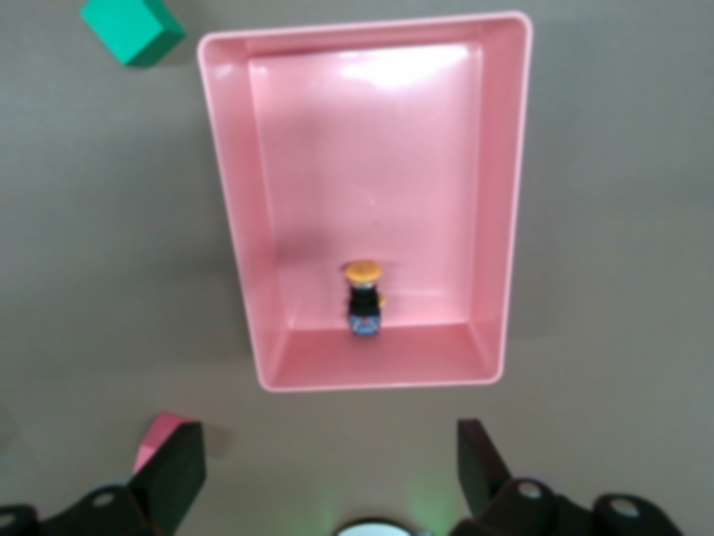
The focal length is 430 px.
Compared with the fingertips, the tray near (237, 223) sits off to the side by 10 centimeters left.
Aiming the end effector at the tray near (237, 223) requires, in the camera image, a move up.
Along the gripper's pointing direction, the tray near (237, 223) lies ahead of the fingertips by 23 centimeters.
